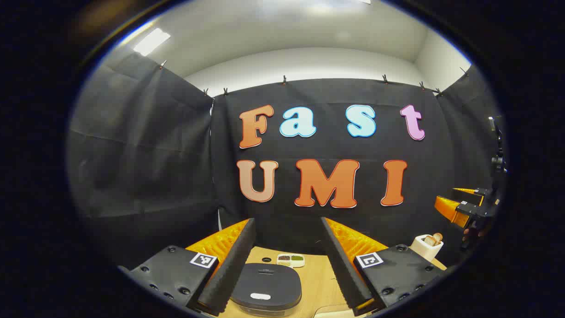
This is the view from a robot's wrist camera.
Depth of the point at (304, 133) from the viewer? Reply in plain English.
The camera depth at the point at (304, 133) is 34.2 in.
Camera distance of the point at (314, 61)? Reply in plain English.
The depth of the point at (314, 61) is 49.5 in.
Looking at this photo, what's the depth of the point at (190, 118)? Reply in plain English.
In this image, the depth of the point at (190, 118) is roughly 35.6 in.
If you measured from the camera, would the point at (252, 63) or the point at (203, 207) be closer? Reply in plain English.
In this photo, of the point at (252, 63) and the point at (203, 207), the one closer to the camera is the point at (203, 207).
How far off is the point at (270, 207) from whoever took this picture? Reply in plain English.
Along the camera's viewing axis, the point at (270, 207) is 35.1 in out.
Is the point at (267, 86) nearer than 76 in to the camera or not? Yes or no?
yes
